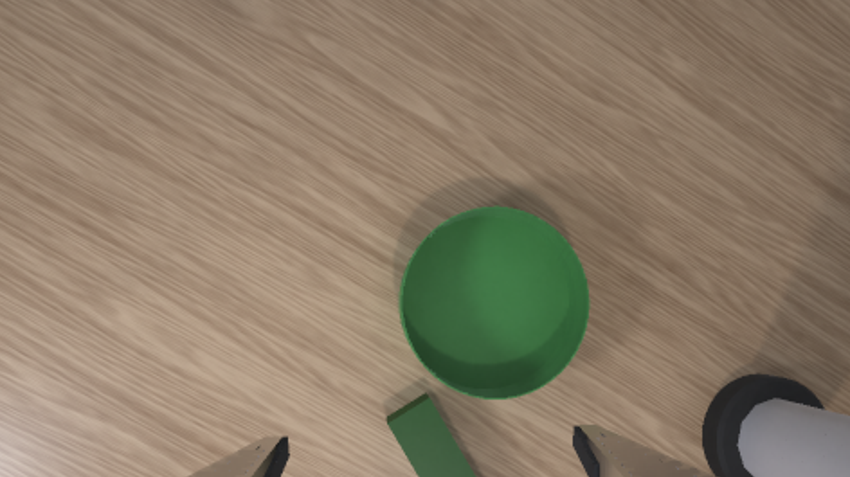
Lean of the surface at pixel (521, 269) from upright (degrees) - 90°
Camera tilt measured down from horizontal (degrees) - 81°
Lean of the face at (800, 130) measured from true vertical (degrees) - 90°
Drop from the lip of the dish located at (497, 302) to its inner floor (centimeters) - 3.2 cm
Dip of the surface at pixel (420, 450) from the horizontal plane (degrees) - 0°
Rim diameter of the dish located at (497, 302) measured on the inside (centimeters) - 12.0 cm
